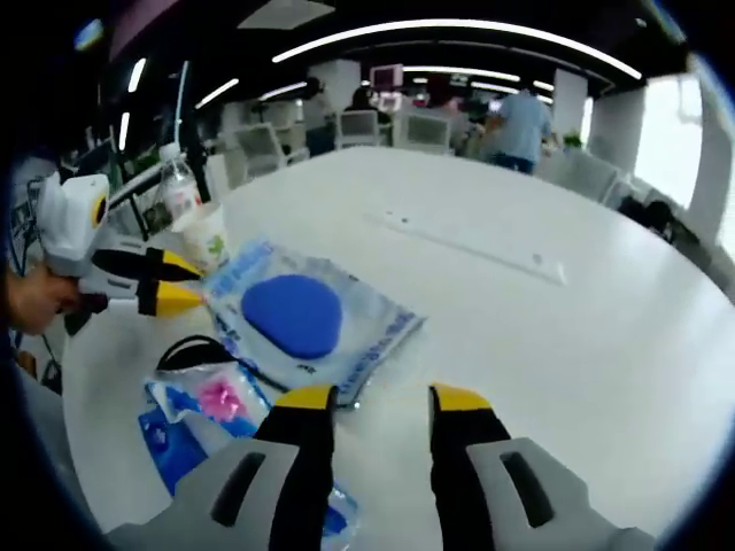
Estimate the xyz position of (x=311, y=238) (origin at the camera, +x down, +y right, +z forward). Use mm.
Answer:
(-57, -90, 321)

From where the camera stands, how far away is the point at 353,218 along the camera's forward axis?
1.191 feet

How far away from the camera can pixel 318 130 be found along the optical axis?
2756mm

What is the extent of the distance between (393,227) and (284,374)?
24.5 centimetres

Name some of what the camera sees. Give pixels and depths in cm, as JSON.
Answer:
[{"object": "blue pad pack", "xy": [301, 316], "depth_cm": 19.7}]

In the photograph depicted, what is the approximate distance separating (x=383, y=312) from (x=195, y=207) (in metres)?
0.27

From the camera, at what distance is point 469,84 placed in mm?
2127

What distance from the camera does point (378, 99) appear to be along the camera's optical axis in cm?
270.5

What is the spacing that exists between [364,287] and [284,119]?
5500 millimetres

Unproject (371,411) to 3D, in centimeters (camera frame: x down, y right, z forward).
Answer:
(8.9, -0.4, 14.8)

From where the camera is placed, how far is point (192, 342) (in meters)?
0.18

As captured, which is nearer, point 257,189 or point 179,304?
point 179,304

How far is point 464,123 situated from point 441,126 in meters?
0.23

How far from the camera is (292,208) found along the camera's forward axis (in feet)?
1.34

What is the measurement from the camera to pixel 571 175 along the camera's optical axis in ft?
3.39

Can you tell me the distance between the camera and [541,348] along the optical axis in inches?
6.95

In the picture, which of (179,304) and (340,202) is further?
(340,202)

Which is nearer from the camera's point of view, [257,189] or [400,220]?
[400,220]
